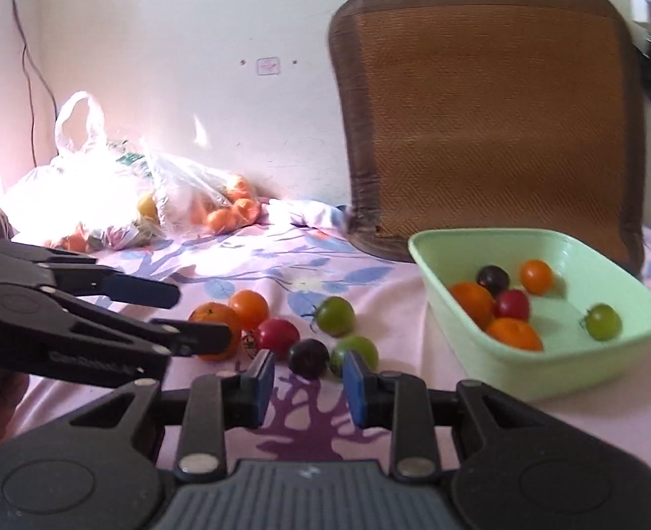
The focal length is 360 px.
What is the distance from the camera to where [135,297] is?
0.210 meters

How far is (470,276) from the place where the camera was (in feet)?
0.983

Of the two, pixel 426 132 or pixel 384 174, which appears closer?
pixel 426 132

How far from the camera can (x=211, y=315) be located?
223 millimetres

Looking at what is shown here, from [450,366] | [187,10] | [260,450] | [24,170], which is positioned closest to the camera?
[260,450]

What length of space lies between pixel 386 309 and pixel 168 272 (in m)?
0.216

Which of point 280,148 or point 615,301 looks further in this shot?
point 280,148

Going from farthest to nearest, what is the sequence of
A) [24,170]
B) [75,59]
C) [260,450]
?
[24,170] → [75,59] → [260,450]

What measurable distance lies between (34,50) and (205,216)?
608 mm

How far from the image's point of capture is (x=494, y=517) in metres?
0.040

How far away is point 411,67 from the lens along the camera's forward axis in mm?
368

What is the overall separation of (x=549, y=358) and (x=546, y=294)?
169mm

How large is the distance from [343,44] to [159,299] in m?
0.348

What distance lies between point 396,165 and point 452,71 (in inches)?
5.27

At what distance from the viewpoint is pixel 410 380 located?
9.4 cm

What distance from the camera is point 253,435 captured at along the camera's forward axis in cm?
17.6

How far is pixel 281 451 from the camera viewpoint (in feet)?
0.546

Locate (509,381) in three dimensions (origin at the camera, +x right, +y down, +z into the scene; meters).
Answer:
(0.096, 0.059, 0.167)

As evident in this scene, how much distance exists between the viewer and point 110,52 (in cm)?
48.1

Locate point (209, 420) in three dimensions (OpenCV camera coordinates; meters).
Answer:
(-0.025, 0.033, 0.071)

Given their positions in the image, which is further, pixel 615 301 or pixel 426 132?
pixel 426 132

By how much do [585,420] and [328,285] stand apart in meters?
0.230

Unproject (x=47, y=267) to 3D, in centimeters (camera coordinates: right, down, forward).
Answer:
(-15.3, 0.1, 16.2)
